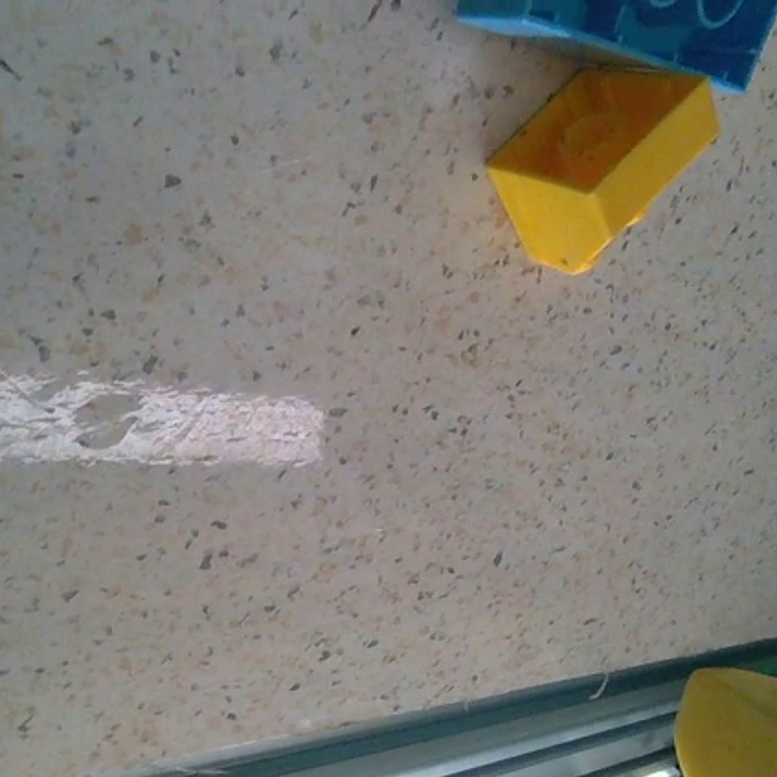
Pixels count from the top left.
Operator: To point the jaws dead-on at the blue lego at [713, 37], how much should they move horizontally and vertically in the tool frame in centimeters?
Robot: Correction is 7.6 centimeters to the right and 8.0 centimeters up.
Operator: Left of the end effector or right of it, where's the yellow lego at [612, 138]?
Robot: Right, I think.
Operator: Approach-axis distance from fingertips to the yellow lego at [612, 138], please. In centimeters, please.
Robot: Estimated 8.4 centimeters.
